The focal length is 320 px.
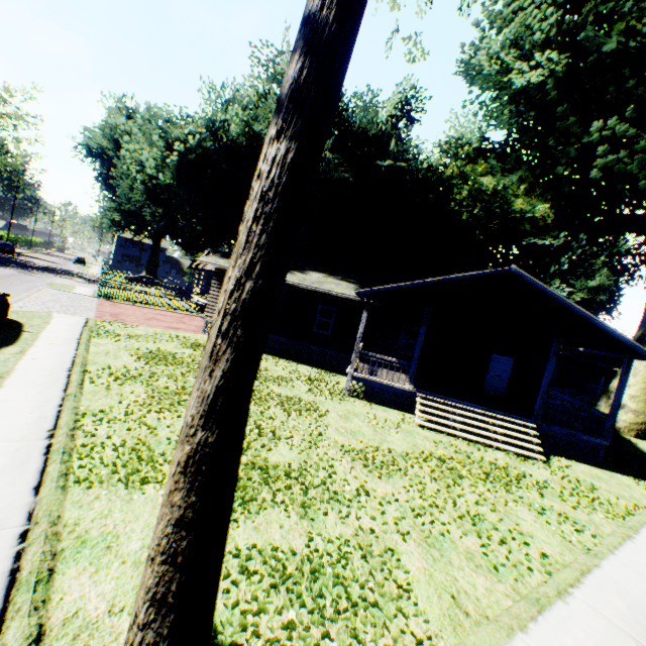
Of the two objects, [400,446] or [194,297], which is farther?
[194,297]

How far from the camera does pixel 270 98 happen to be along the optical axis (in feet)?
81.6

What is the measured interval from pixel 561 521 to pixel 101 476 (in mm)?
9643

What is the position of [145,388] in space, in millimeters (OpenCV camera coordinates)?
(-5189, 1907, 9461)

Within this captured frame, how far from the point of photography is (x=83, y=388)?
331 inches

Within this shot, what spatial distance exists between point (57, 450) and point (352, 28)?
23.5ft

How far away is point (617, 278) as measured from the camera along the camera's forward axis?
6272 centimetres

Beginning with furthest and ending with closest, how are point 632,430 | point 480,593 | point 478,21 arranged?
point 478,21 → point 632,430 → point 480,593

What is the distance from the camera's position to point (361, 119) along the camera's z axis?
74.9 feet

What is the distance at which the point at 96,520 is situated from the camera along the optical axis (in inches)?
173

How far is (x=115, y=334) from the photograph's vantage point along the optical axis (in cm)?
1498

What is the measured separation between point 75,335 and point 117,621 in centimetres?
1259

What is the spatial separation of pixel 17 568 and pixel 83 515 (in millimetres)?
1010

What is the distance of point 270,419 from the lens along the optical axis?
30.5ft

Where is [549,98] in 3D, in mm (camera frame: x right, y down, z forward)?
(14316, -14189, 20406)

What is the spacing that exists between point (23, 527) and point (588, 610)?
308 inches

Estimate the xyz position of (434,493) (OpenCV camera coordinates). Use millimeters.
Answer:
(2547, 3883, 7375)

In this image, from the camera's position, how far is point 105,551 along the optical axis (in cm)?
397

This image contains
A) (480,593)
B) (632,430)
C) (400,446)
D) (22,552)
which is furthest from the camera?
(632,430)

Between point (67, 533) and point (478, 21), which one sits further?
point (478, 21)

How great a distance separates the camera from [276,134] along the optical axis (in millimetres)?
2447

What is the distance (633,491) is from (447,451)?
21.5 feet

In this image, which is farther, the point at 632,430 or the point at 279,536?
the point at 632,430
